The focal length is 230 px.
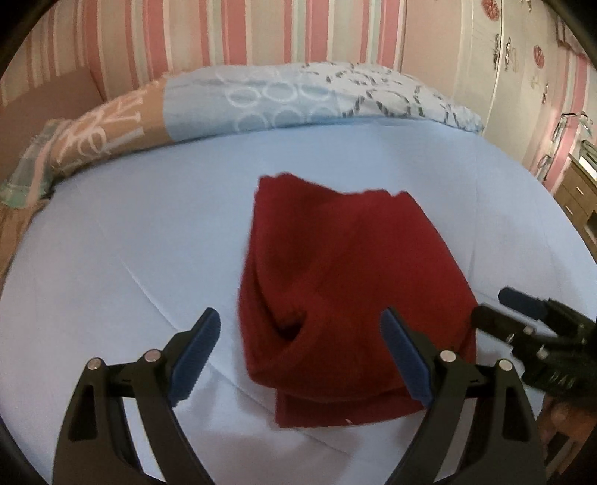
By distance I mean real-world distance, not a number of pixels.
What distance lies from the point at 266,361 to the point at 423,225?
0.723 ft

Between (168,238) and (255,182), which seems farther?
(255,182)

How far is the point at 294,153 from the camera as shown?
469 millimetres

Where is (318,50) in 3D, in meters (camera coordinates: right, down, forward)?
(0.129, -1.270, 1.102)

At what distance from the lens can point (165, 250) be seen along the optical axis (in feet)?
0.946

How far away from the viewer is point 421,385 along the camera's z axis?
6.4 centimetres

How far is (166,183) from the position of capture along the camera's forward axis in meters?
0.408

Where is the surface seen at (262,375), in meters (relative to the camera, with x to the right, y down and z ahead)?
(-0.022, 0.080, 0.125)

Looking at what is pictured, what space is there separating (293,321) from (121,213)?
41.2cm

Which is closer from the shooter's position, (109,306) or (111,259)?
(109,306)

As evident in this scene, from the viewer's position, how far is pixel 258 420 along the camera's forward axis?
156mm

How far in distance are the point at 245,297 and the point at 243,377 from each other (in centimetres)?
8.5

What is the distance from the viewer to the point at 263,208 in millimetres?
220

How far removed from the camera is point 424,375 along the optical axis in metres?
0.064

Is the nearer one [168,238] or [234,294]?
[234,294]

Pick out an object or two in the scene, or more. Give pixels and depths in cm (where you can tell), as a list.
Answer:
- striped pink wall (223, 33)
- dark red knit garment (346, 276)
- light blue bed sheet (149, 231): 31.4 cm

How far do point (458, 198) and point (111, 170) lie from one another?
0.882m

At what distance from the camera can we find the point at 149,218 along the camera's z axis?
13.23 inches
